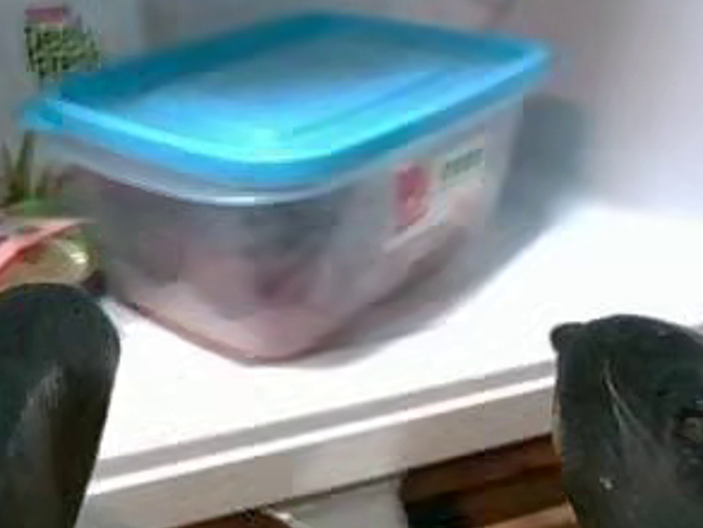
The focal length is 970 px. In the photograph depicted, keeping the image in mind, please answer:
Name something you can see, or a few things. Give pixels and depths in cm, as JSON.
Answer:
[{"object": "white carton", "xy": [56, 51], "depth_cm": 37.2}]

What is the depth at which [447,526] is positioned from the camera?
1.076 ft

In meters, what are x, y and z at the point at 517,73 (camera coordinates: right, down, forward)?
(0.060, -0.070, 0.365)

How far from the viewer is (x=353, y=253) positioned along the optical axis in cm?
32.5

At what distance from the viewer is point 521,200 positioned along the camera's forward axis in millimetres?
433

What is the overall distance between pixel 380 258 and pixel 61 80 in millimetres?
145

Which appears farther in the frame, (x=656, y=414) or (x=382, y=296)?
(x=382, y=296)

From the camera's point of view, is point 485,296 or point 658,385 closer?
point 658,385

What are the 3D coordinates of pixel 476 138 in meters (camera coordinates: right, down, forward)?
(0.046, -0.047, 0.367)

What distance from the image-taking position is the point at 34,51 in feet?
1.208

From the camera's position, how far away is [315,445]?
0.990ft

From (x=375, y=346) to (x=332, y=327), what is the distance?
0.053 feet

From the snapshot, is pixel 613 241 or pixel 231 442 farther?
pixel 613 241

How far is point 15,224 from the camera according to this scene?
0.325 metres

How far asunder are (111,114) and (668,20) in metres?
0.208

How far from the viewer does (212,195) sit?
0.278m

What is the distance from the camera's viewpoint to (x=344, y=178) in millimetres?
300

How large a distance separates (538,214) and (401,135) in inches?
4.89
